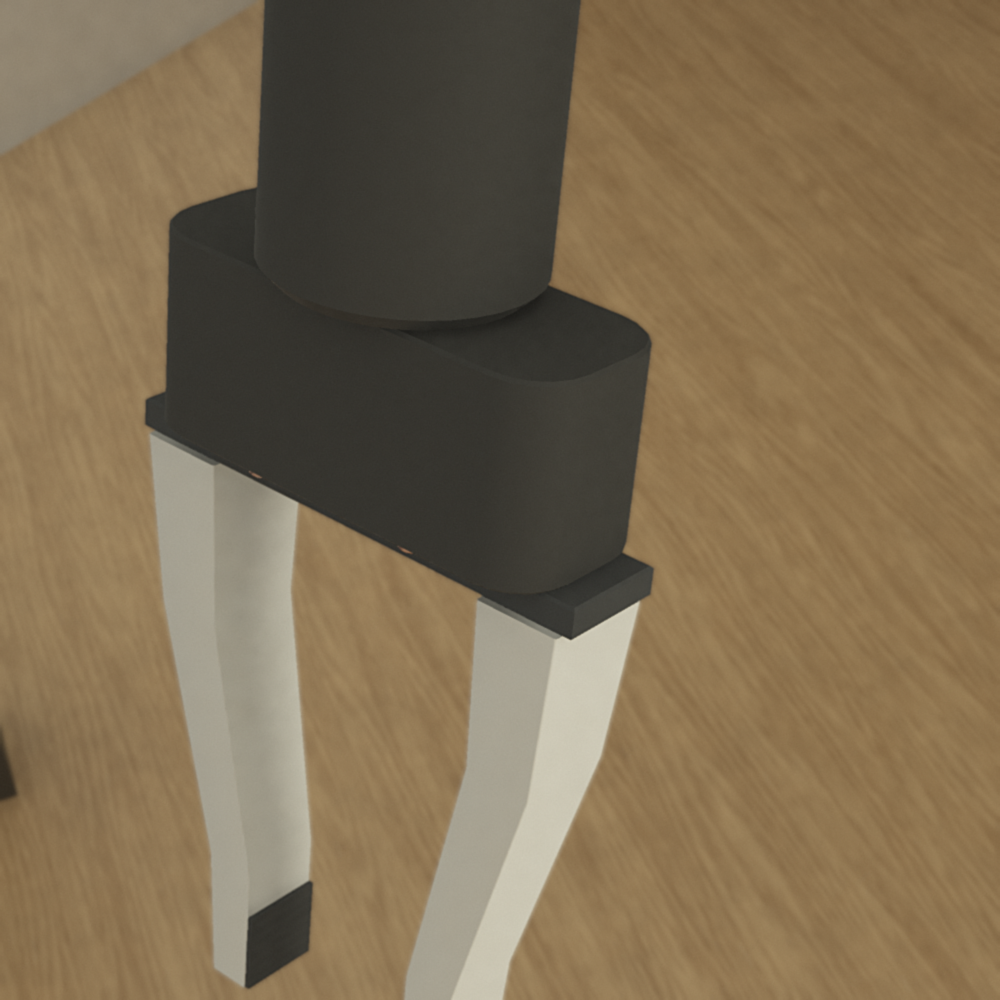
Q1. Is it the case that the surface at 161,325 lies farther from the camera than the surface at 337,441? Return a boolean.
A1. True

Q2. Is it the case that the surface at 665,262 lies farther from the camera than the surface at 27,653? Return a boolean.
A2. True

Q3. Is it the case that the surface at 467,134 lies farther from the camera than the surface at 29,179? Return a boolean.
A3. False

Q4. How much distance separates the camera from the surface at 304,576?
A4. About 227 centimeters

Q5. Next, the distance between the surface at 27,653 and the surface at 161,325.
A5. About 60 centimeters

